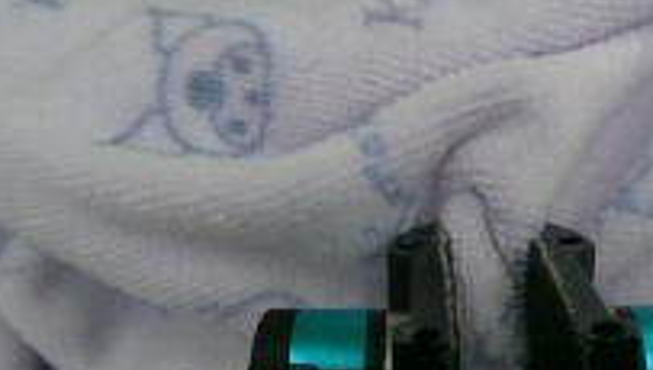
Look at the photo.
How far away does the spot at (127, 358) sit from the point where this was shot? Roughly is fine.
~6 inches
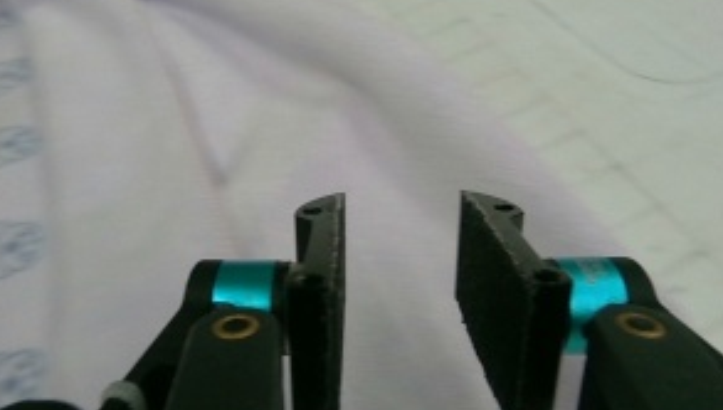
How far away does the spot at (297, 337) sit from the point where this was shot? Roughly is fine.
~3 inches
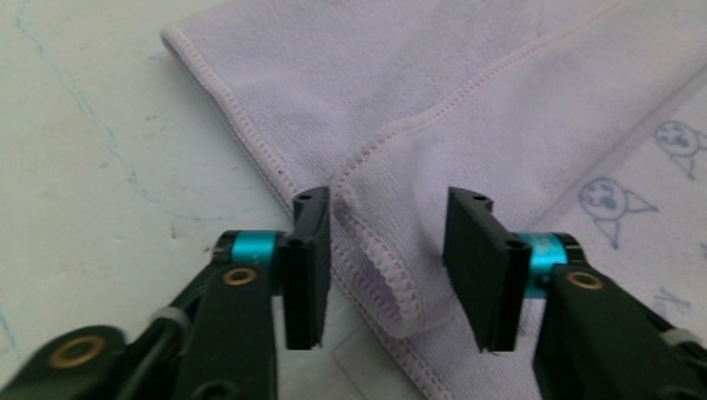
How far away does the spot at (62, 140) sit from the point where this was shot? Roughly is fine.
~6 inches
